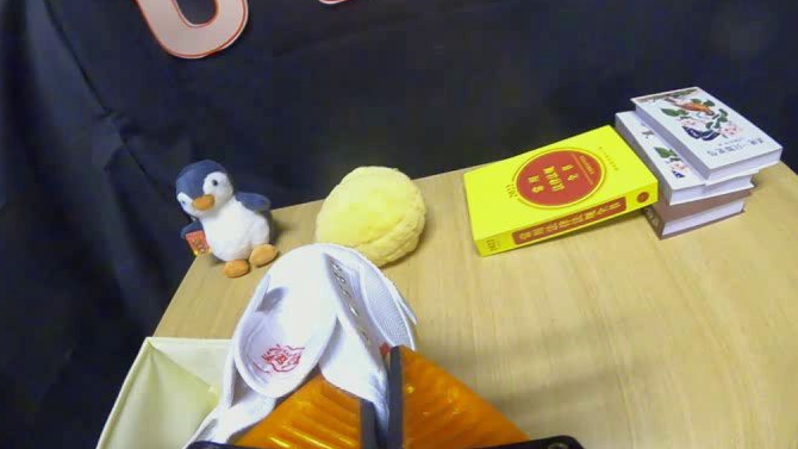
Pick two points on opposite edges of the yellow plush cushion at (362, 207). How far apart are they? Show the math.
True size ≈ 14.4 cm
Edge pixels: (328, 194), (420, 230)
Size in the image = sqrt((420 - 328)^2 + (230 - 194)^2) = 99 px
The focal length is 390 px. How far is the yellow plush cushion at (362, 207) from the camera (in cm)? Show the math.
Depth = focal length * true size / size in the image = 390 * 14.4 / 99 = 56.7 cm
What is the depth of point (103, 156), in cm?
83.4
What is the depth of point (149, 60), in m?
0.759
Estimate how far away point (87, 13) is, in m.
0.679
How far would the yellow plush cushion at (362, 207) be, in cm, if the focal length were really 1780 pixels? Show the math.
Depth = focal length * true size / size in the image = 1780 * 14.4 / 99 = 258.9 cm
